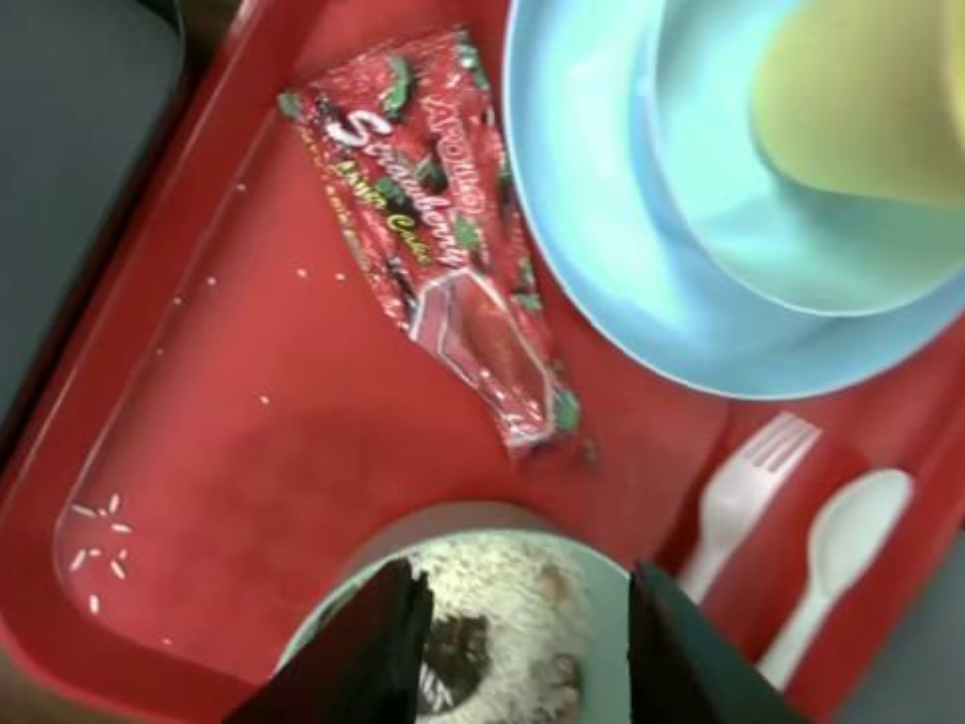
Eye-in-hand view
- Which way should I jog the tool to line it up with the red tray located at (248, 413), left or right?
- Left
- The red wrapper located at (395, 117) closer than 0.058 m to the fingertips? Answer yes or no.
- No
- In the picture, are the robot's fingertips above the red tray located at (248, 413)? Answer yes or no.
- No
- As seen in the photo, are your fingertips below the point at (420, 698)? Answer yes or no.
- No
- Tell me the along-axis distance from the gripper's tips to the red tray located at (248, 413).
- 4 in
